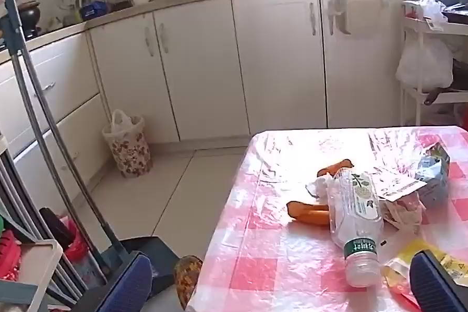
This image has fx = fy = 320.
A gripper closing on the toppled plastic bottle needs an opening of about 2.6 inches.
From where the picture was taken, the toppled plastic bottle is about 16.1 inches away.
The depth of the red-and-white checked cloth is 13.4 inches.
